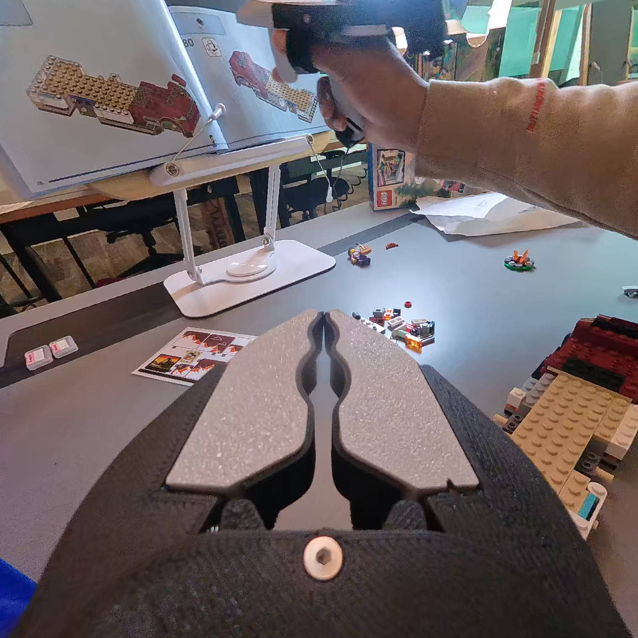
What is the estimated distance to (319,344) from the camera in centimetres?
12.1

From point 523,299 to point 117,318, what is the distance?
0.483 meters

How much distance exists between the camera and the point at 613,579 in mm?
142

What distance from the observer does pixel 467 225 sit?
501 mm

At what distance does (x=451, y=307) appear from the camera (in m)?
0.351

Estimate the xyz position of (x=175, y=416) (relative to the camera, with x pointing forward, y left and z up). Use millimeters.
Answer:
(78, 35, -24)

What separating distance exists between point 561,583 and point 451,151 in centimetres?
32.9

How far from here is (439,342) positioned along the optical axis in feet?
0.999

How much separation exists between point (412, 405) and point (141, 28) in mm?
385

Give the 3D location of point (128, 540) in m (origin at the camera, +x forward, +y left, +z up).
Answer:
(0.054, 0.032, -0.038)

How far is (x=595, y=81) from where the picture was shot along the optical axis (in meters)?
0.916

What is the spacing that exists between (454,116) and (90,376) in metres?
0.417

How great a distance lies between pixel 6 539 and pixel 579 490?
1.070 ft

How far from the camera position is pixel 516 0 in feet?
15.666

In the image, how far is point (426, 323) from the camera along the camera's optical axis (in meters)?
0.320

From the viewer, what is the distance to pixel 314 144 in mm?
453

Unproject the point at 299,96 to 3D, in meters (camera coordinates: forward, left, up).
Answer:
(0.428, 0.023, 0.279)

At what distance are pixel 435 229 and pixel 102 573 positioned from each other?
23.19 inches
